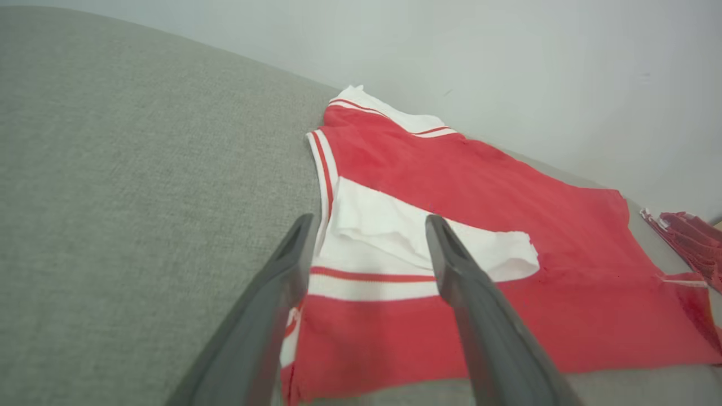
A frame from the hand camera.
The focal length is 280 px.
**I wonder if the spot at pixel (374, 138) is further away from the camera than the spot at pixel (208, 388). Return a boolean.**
true

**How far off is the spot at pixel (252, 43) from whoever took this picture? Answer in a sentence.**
The spot at pixel (252, 43) sits about 17.7 inches away.

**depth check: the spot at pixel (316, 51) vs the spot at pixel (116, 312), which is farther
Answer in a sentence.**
It would be the spot at pixel (316, 51).

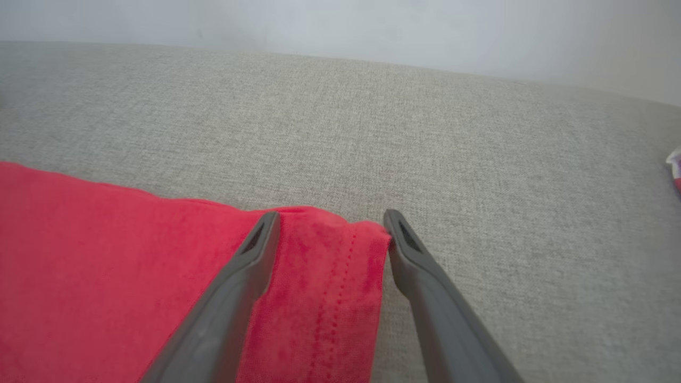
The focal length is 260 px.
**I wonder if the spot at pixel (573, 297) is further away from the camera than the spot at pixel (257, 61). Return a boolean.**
false

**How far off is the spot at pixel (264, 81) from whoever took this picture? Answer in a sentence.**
The spot at pixel (264, 81) sits about 7.6 inches away.

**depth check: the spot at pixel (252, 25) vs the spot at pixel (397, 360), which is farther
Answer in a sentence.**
It would be the spot at pixel (252, 25).

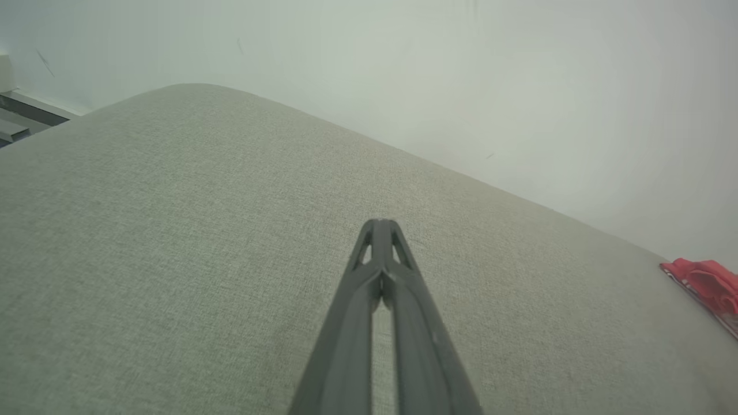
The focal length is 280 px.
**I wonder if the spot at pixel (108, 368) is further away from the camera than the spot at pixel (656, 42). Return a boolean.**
false

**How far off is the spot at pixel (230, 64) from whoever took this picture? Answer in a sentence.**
The spot at pixel (230, 64) sits about 22.9 inches away.

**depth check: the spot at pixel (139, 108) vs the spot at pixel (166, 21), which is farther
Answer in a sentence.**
It would be the spot at pixel (166, 21).

